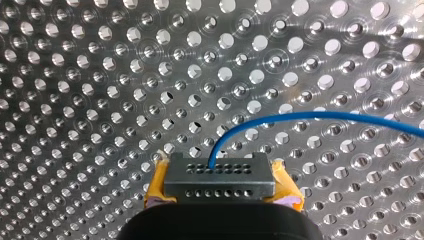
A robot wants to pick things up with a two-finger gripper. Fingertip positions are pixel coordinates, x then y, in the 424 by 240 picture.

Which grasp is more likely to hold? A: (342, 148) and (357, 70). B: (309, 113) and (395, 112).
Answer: A

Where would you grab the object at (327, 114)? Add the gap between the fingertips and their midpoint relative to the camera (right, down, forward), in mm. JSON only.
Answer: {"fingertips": [[315, 133], [327, 87]], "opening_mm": 30, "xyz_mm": [64, -10, 180]}

